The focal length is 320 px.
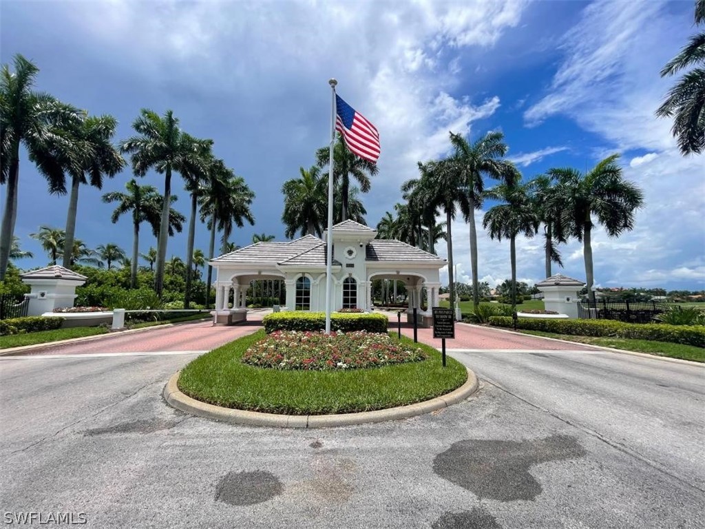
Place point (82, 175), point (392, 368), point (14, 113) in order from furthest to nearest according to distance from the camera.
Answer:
point (82, 175), point (14, 113), point (392, 368)

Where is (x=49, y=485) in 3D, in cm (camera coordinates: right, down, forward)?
(-312, 228, 331)

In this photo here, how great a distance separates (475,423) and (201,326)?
20.1 meters

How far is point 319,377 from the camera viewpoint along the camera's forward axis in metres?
6.77

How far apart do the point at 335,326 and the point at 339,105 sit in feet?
27.4

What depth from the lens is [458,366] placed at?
26.1ft

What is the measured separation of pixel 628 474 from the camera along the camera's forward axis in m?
3.60

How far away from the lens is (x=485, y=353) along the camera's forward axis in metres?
11.3

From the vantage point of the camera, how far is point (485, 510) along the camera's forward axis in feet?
9.68

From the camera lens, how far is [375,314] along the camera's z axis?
45.9 ft

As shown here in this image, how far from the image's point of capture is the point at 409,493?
3229 millimetres

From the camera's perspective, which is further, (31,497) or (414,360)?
(414,360)

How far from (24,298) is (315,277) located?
14703mm

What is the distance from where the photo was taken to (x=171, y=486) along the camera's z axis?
10.9ft

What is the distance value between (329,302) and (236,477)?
824 centimetres

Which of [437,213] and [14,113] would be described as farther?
[437,213]

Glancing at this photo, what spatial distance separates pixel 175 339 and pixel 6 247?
14350 mm

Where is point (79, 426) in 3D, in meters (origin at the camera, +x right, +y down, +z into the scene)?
(-4.09, 2.43, 4.81)

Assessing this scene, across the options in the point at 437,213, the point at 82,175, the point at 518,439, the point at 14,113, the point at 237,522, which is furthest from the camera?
the point at 437,213

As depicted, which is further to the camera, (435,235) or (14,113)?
(435,235)

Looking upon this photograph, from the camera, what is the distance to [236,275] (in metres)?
22.5

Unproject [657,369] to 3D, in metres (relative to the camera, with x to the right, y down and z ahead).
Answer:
(8.72, 3.00, 9.18)

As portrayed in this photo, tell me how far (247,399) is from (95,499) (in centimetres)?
239
